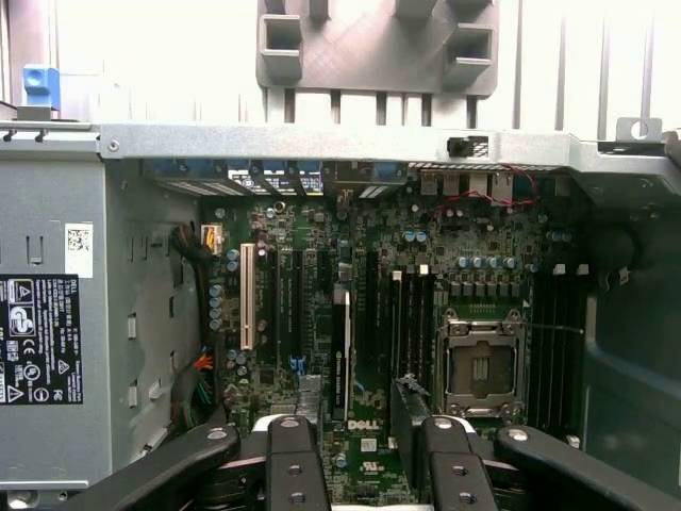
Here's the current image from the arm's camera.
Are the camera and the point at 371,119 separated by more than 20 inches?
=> no
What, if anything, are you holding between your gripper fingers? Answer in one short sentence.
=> Your gripper fingers are spread apart with nothing held between them.
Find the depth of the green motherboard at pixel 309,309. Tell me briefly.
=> Close to 13.9 inches.
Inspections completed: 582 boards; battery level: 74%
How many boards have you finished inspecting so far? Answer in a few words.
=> 582 boards
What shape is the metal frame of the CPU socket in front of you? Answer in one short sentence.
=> The metal frame of the CPU socket is roughly square.
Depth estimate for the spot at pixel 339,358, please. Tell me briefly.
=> Depth: 11.1 inches.
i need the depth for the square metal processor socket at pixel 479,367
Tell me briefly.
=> 14.1 inches.
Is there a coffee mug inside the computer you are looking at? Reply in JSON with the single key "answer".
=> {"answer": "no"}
